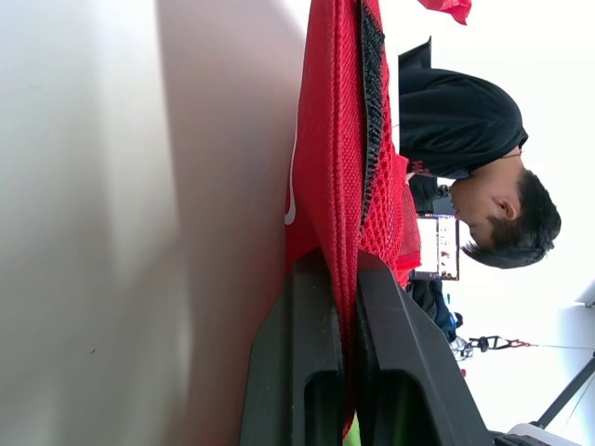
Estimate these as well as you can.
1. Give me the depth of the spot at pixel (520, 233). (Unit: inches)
Approx. 34.6 in.
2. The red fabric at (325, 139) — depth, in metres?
Approx. 0.071 m.
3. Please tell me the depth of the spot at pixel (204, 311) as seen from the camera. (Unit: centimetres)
Approx. 8.9 cm.
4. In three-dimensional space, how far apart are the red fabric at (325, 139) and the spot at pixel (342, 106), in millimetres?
Approx. 7 mm.
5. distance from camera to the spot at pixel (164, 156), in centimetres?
Approx. 8.7 cm.
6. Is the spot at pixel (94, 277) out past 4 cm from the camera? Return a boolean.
True
